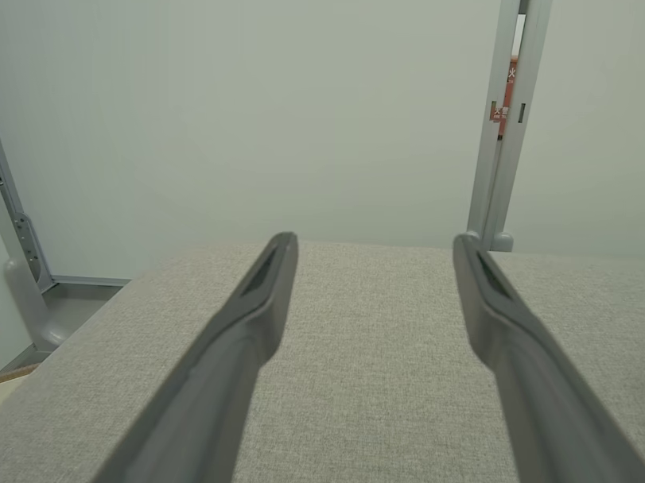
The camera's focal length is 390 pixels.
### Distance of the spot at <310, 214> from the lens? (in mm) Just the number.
802

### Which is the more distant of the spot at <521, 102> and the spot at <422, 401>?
spot at <521, 102>

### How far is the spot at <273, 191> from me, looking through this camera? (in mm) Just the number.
790

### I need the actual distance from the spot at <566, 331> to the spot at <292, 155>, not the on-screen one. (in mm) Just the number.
568

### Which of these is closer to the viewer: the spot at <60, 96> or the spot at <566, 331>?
spot at <566, 331>

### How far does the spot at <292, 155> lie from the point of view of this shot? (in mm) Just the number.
750

